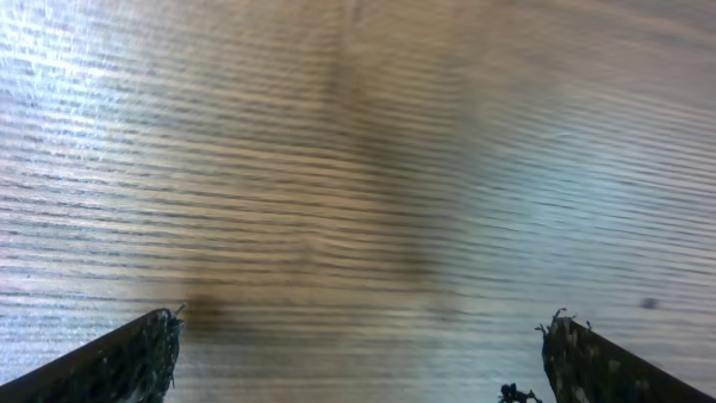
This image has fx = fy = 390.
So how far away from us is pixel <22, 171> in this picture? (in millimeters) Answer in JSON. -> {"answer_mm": 90}
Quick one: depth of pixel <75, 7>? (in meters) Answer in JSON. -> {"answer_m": 0.085}
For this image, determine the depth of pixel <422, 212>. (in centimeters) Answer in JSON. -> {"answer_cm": 11.2}
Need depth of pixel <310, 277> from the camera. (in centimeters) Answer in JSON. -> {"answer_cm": 11.0}
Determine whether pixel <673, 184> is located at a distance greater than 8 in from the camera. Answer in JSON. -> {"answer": false}
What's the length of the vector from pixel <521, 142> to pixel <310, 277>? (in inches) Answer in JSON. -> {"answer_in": 2.9}
